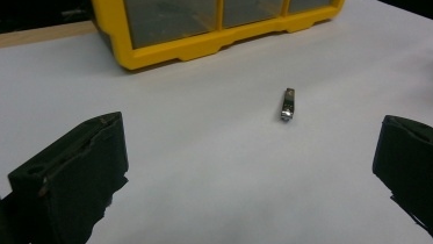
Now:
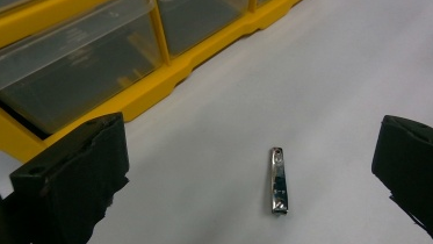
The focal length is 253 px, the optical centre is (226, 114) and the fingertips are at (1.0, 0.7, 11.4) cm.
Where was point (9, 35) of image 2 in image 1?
out of view
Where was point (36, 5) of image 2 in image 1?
out of view
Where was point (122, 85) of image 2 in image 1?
[185, 33]
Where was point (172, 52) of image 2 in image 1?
[224, 23]
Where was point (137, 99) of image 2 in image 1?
[195, 43]
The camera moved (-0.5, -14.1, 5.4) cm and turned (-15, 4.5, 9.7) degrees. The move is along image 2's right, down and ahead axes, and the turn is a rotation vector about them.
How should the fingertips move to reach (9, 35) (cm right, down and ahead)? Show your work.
In image 1: out of view, so can't triangulate
Estimated depth ≈ 13.3 cm
Right of the camera = (x - centre x) × depth / focal length = (9 - 226) × 13.3 / 253 = -11.4 cm
Down from the camera = (y - centre y) × depth / focal length = (35 - 114) × 13.3 / 253 = -4.2 cm
Offset = (right, down, depth) - fingertips = (-11.4, -4.2, 13.3) - (1.0, 0.7, 11.4) = (-12.4, -4.9, 1.9) cm
Between the fingers? no
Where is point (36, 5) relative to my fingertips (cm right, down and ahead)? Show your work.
In image 1: out of view, so can't triangulate
Estimated depth ≈ 13.6 cm
Right of the camera = (x - centre x) × depth / focal length = (36 - 226) × 13.6 / 253 = -10.2 cm
Down from the camera = (y - centre y) × depth / focal length = (5 - 114) × 13.6 / 253 = -5.9 cm
Offset = (right, down, depth) - fingertips = (-10.2, -5.9, 13.6) - (1.0, 0.7, 11.4) = (-11.2, -6.6, 2.2) cm
Between the fingers? no
